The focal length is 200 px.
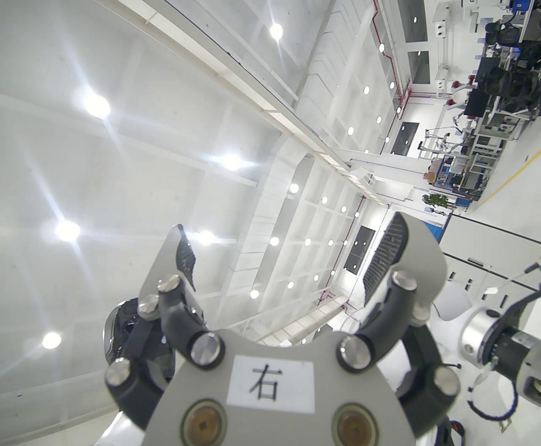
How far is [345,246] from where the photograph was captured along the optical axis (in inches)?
286.10

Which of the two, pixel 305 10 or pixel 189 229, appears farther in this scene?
pixel 305 10

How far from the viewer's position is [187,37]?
2386mm

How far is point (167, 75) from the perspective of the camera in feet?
9.251

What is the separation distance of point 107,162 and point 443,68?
8.672 metres

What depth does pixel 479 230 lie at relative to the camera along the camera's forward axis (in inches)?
61.22

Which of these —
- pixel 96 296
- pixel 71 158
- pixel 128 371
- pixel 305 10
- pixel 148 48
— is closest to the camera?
pixel 128 371

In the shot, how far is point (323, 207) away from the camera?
6.056 meters

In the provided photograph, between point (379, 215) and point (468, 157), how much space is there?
2857 millimetres

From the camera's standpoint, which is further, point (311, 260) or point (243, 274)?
point (311, 260)

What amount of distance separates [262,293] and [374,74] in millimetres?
7094

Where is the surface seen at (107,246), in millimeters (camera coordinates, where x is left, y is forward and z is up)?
(2551, 2929, -485)

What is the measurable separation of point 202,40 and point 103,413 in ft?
20.357

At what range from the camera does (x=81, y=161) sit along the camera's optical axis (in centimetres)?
246.4

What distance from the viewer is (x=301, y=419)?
0.046m

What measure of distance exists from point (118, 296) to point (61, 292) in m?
0.797

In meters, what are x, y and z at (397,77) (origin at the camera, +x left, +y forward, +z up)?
(-4.077, 6.495, 4.553)

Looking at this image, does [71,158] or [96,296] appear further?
[96,296]

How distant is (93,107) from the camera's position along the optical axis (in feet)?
7.836

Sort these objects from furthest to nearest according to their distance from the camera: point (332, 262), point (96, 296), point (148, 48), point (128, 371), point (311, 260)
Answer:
point (332, 262)
point (311, 260)
point (96, 296)
point (148, 48)
point (128, 371)

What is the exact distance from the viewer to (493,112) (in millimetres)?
3396

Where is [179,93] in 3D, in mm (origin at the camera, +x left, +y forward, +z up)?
(1462, 2997, 1866)

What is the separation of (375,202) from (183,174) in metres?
6.206
